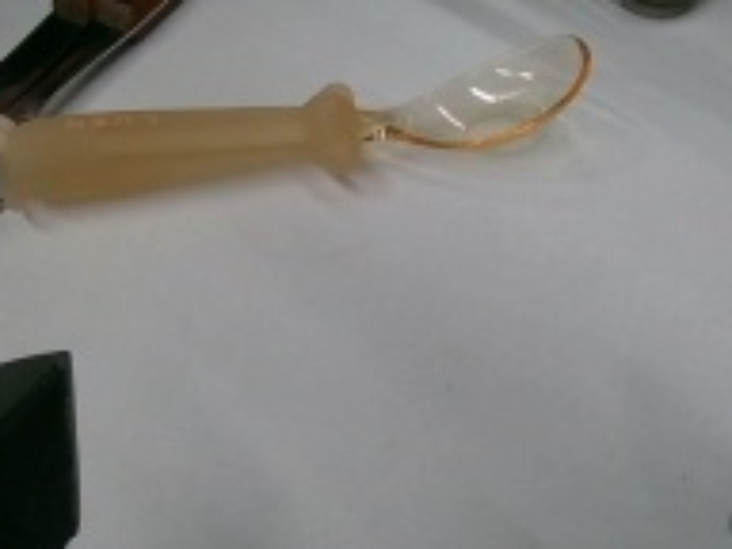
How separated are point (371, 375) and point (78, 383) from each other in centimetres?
5.6

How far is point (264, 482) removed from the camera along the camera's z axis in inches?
5.42

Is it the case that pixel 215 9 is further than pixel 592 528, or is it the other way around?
pixel 215 9

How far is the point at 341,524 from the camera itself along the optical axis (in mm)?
132

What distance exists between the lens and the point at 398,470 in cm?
13.8

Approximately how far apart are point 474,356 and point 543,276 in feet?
0.08

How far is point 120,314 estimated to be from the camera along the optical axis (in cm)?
16.3

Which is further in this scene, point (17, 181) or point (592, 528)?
point (17, 181)

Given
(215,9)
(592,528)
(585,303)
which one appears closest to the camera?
(592,528)

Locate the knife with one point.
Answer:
[93,5]

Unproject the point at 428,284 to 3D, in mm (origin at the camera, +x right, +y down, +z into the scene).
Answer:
(12, 2, 163)

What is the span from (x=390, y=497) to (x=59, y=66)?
0.14 meters

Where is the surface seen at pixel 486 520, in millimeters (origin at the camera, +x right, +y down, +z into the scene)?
(19, 39, 131)

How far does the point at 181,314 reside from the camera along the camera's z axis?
0.16m

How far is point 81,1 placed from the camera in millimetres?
220

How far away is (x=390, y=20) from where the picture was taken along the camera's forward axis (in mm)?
221

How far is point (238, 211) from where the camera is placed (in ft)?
0.59

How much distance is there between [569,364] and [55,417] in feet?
0.31

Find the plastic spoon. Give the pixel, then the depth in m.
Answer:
(184, 131), 0.179 m
